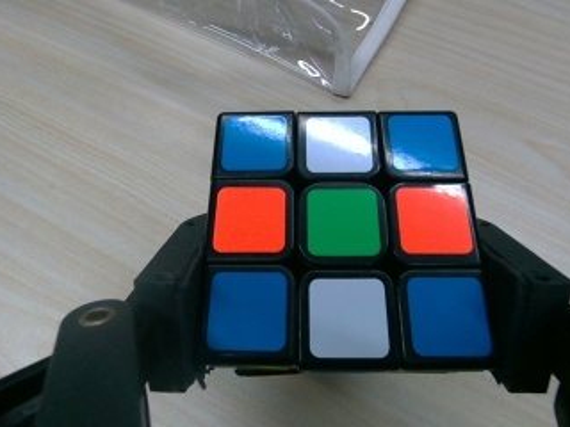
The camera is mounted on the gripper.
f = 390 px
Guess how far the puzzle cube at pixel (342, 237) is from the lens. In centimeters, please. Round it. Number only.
8

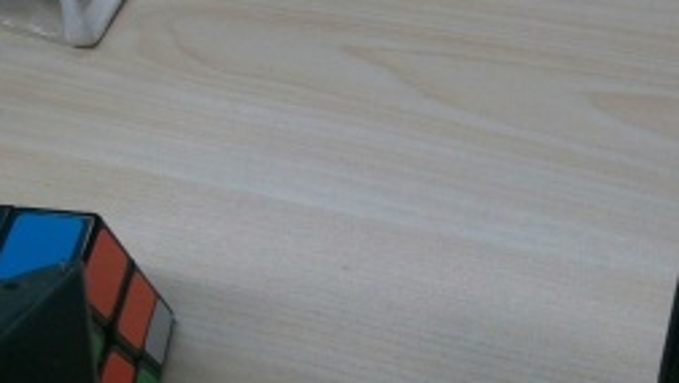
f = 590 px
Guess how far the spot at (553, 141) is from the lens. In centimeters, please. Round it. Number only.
19

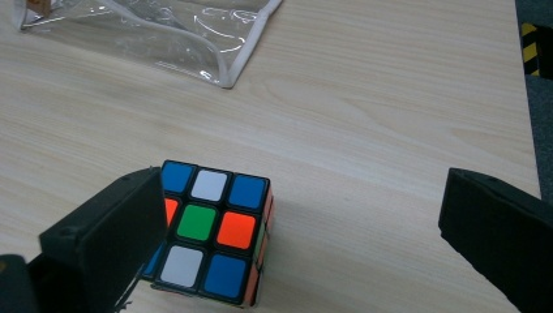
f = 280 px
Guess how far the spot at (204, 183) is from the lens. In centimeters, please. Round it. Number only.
14

